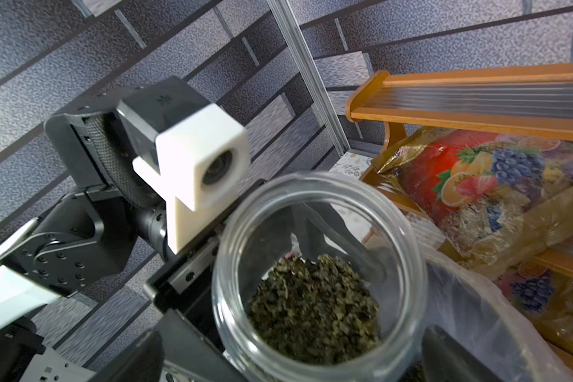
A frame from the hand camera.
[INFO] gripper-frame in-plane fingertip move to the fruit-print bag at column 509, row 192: Right 26 centimeters, down 5 centimeters.
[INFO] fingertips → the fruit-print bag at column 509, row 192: 35 centimeters.
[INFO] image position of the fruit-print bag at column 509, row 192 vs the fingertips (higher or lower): Higher.
